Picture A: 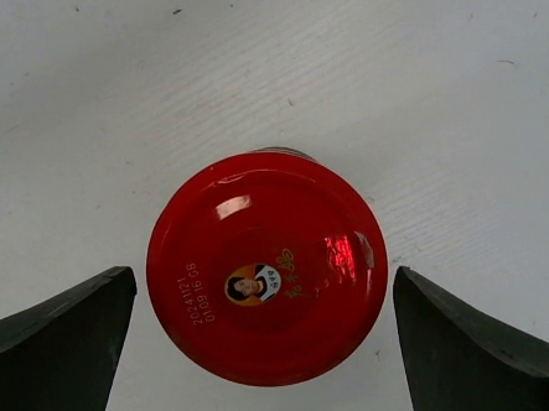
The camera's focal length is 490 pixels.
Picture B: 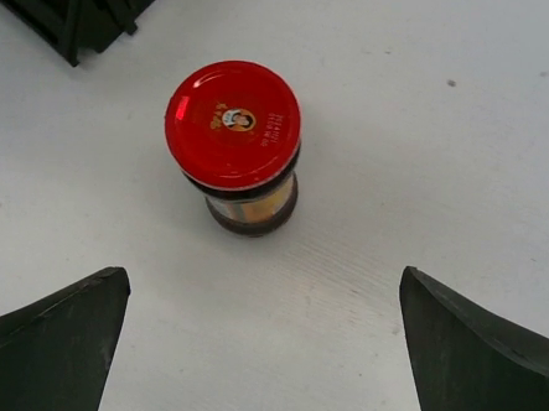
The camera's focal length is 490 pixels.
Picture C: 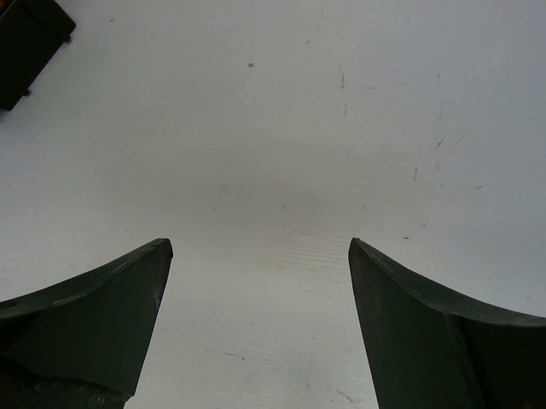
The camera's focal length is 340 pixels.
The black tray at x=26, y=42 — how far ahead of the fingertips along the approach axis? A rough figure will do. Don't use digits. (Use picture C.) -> thirty-three centimetres
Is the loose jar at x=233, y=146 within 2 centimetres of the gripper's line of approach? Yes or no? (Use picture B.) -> no
